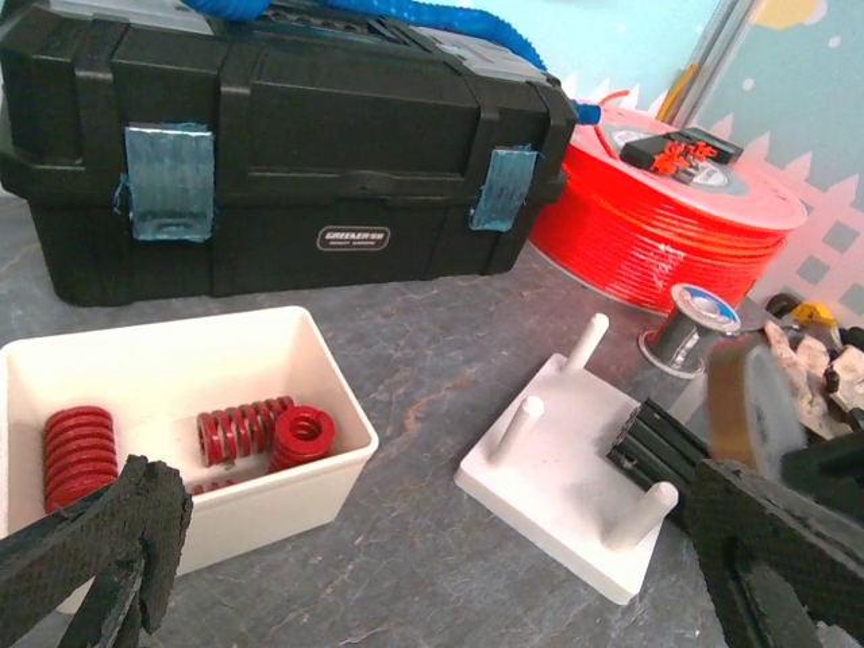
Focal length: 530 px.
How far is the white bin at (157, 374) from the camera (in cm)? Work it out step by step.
Actual span ≈ 12.2 cm
Opposite edges: (168, 323), (199, 567)
Apparent span = √((199 - 168)² + (567 - 323)²) = 246 px
Depth = focal length × actual span / apparent span = 530 × 12.2 / 246 = 26.3 cm
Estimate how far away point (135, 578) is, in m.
0.083
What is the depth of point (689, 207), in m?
0.498
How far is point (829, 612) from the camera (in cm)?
6.3
